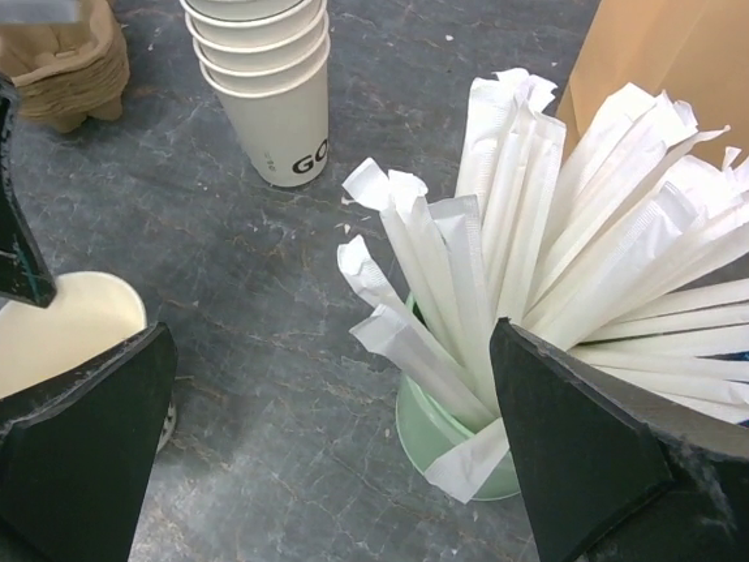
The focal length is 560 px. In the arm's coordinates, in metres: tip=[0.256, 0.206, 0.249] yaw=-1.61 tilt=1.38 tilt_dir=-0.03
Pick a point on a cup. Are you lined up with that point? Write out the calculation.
Cup: at (249, 7)
Going straight down, the gripper lands at: (358, 475)
Gap right in the picture ≈ -0.047 m
Gap up in the picture ≈ 0.203 m
Picture right, in the arm's axes = (cos(yaw), sin(yaw)) = (cos(-1.61), sin(-1.61)) = (-0.039, -0.999)
Picture up, in the arm's axes = (-sin(yaw), cos(yaw)) = (0.999, -0.039)
Move = gap right * picture right + gap up * picture up = -0.047 * (-0.039, -0.999) + 0.203 * (0.999, -0.039) = (0.205, 0.039) m
New position = tip + move = (0.256, 0.206) + (0.205, 0.039) = (0.461, 0.245) m
Length of the move = sqrt(0.205^2 + 0.039^2) = 0.209 m
Lined up (within 0.02 m)? 0.209 >= 0.02, so no
